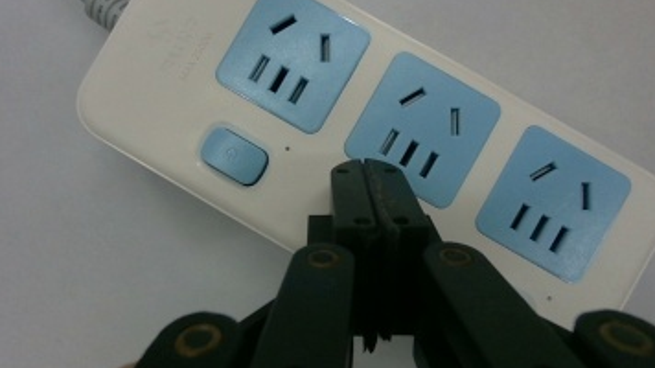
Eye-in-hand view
Q1. If a tracker's offset is estimated x minus true x (rightward positive), and it put the estimate on the switch at <236, 157> when the truth was the strip at <374, 111>, is the offset positive or negative?
A1. Negative

Q2. To make the strip at <374, 111> bump the switch at <236, 157> by a sideways shove, should the shove go rightward or leftward, as the camera sees it?
A2. Leftward

